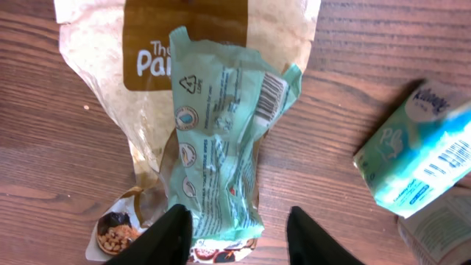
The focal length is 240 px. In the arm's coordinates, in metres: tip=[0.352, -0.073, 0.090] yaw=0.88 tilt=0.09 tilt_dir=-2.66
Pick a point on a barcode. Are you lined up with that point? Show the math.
Barcode: at (274, 85)
Going straight down, the gripper lands at: (240, 167)
Error right in the image ≈ 0.015 m
Error up in the image ≈ 0.041 m
Image right, in the arm's axes = (cos(yaw), sin(yaw)) = (cos(0.88), sin(0.88)) = (0.637, 0.771)
Image up, in the arm's axes = (-sin(yaw), cos(yaw)) = (-0.771, 0.637)
Move = error right · image right + error up · image up = 0.015 · (0.637, 0.771) + 0.041 · (-0.771, 0.637) = (-0.022, 0.038) m
Target = tip + move = (0.352, -0.073) + (-0.022, 0.038) = (0.330, -0.035) m
Length of the move = √((-0.022)² + 0.038²) = 0.044 m
Lined up (within 0.02 m)? 0.044 ≥ 0.02, so no
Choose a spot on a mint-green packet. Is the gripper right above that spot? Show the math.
Mint-green packet: at (234, 96)
Going straight down, the gripper lands at: (240, 167)
Error right in the image ≈ -0.004 m
Error up in the image ≈ 0.037 m
Image right, in the arm's axes = (cos(yaw), sin(yaw)) = (cos(0.88), sin(0.88)) = (0.637, 0.771)
Image up, in the arm's axes = (-sin(yaw), cos(yaw)) = (-0.771, 0.637)
Move = error right · image right + error up · image up = -0.004 · (0.637, 0.771) + 0.037 · (-0.771, 0.637) = (-0.031, 0.020) m
Target = tip + move = (0.352, -0.073) + (-0.031, 0.020) = (0.321, -0.053) m
Length of the move = √((-0.031)² + 0.020²) = 0.037 m
Lined up (within 0.02 m)? 0.037 ≥ 0.02, so no
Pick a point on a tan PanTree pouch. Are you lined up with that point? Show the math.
Tan PanTree pouch: at (115, 30)
Going straight down, the gripper lands at: (240, 167)
Error right in the image ≈ -0.072 m
Error up in the image ≈ 0.066 m
Image right, in the arm's axes = (cos(yaw), sin(yaw)) = (cos(0.88), sin(0.88)) = (0.637, 0.771)
Image up, in the arm's axes = (-sin(yaw), cos(yaw)) = (-0.771, 0.637)
Move = error right · image right + error up · image up = -0.072 · (0.637, 0.771) + 0.066 · (-0.771, 0.637) = (-0.097, -0.013) m
Target = tip + move = (0.352, -0.073) + (-0.097, -0.013) = (0.255, -0.086) m
Length of the move = √((-0.097)² + (-0.013)²) = 0.098 m
Lined up (within 0.02 m)? 0.098 ≥ 0.02, so no
